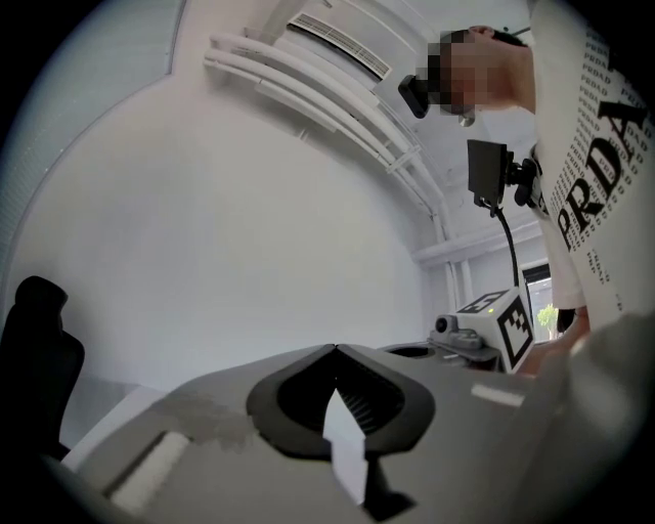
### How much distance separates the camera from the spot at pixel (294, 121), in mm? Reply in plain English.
Looking through the camera, the spot at pixel (294, 121) is about 1246 millimetres away.

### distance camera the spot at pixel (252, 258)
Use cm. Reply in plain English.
Measured from the camera, the spot at pixel (252, 258) is 80.7 centimetres away.

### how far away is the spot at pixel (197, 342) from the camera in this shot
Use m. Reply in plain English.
The range from the camera to the spot at pixel (197, 342) is 0.562 metres.

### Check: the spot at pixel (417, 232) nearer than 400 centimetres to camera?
yes

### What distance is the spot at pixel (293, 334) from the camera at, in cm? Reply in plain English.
In this image, the depth of the spot at pixel (293, 334) is roughly 82.7 centimetres.

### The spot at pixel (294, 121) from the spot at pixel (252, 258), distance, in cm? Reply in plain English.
A straight line from the spot at pixel (294, 121) to the spot at pixel (252, 258) would be 151.6 centimetres long.

